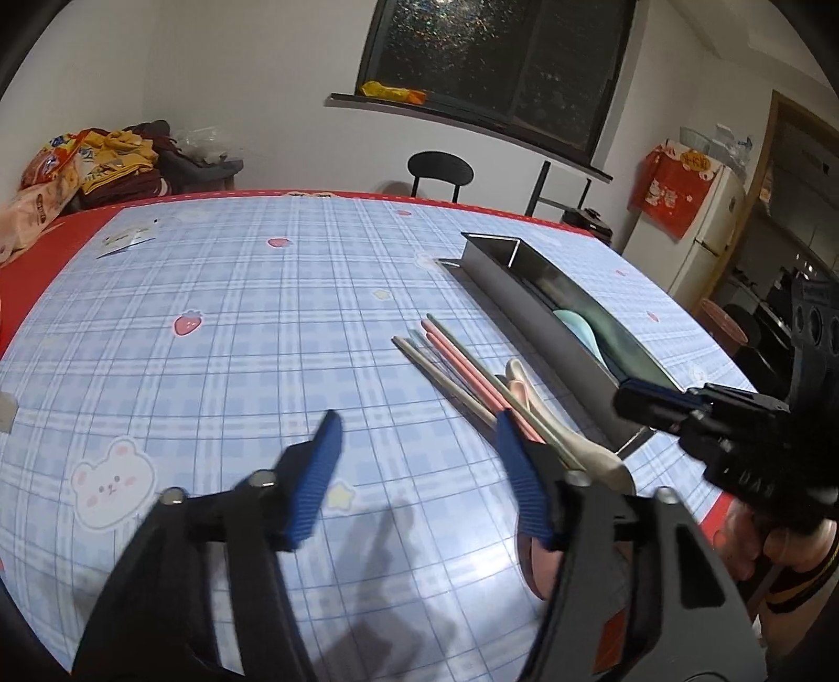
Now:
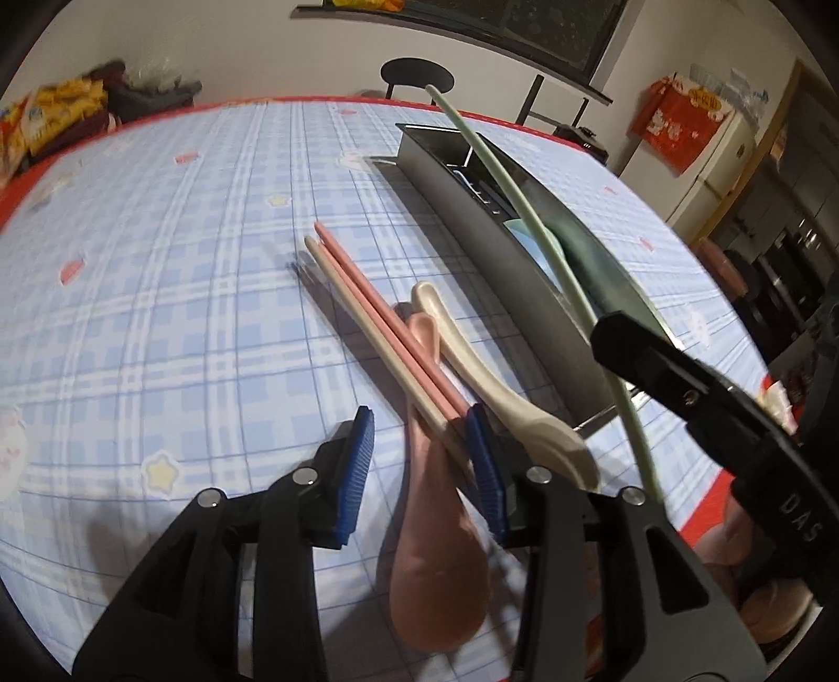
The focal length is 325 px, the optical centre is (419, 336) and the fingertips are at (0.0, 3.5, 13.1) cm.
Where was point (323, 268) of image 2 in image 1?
[440, 350]
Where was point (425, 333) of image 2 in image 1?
[520, 393]
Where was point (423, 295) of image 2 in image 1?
[514, 368]
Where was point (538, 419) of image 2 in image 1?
[592, 449]
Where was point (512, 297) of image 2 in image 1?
[564, 368]
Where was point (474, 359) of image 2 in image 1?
[547, 410]
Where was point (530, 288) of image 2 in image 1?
[577, 361]
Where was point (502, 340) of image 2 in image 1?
[561, 398]
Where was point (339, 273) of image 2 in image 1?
[453, 354]
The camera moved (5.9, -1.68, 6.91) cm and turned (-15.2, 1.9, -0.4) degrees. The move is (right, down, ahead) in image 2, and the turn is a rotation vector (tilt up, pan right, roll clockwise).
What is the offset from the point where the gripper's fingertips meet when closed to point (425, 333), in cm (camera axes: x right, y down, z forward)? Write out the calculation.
Same point in image 1: (520, 393)
Lens distortion: too large to triangulate
Depth by eye ≈ 15.0 cm
Right of the camera = (x - centre x) · depth / focal length = (425 - 419) · 15.0 / 325 = 0.3 cm
Down from the camera = (y - centre y) · depth / focal length = (333 - 336) · 15.0 / 325 = -0.1 cm
Offset = (right, down, depth) - fingertips = (0.3, -0.1, 15.0) - (0.0, 3.5, 13.1) = (0.3, -3.6, 1.9) cm
Between the fingers? no
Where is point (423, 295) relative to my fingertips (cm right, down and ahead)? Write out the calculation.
Same point in image 1: (514, 368)
Lens distortion: small
With the camera's turn undone = (514, 368) rotated by (15.2, -1.9, 0.4) degrees = (503, 282)
Shift in x = 503 - 423 = 80 px
Pixels from centre = 503 - 419 = 84 px
Depth = (focal length · move right - pixels from centre · move ahead) / shift = (325 · 5.9 - 84 · 6.91) / 80 = (1917.5 - 580.44) / 80 = 1337.06 / 80 = 16.7 cm
Right of the camera = (x - centre x) · depth / focal length = (423 - 419) · 16.7 / 325 = 0.2 cm
Down from the camera = (y - centre y) · depth / focal length = (295 - 336) · 16.7 / 325 = -2.1 cm
Offset = (right, down, depth) - fingertips = (0.2, -2.1, 16.7) - (0.0, 3.5, 13.1) = (0.2, -5.6, 3.6) cm
Between the fingers? no
